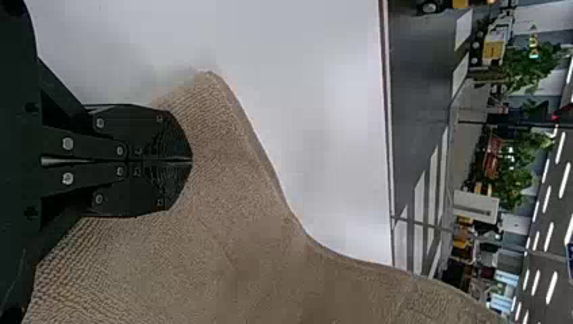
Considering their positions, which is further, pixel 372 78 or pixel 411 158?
pixel 411 158

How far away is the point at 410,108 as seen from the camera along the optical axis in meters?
3.329

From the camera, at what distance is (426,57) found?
361.0cm

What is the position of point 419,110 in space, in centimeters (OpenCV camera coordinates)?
(164.8, -63.1, 361.4)

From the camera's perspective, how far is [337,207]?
396mm

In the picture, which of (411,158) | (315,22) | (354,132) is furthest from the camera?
(411,158)

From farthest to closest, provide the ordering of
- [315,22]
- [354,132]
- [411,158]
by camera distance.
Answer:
1. [411,158]
2. [354,132]
3. [315,22]

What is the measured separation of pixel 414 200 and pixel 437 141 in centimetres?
118.4

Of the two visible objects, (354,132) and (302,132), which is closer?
(302,132)

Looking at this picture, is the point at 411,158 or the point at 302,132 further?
the point at 411,158

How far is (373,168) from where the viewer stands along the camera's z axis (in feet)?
1.529

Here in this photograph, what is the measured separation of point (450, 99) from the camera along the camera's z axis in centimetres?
495.2

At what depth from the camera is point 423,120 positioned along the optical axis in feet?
12.484

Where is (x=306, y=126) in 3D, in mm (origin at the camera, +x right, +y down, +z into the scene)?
(21, -38, 319)

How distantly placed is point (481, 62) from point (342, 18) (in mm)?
7578

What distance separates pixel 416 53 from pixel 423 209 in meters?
2.313

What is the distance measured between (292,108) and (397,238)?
12.101 feet

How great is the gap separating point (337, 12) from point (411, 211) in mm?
3971

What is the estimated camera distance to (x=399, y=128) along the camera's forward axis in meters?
3.100

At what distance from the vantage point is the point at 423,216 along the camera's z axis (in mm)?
4428

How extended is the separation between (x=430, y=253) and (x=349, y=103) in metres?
5.768

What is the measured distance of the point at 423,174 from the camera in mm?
4124

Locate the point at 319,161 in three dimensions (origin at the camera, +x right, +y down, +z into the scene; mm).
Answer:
(39, 1, 349)
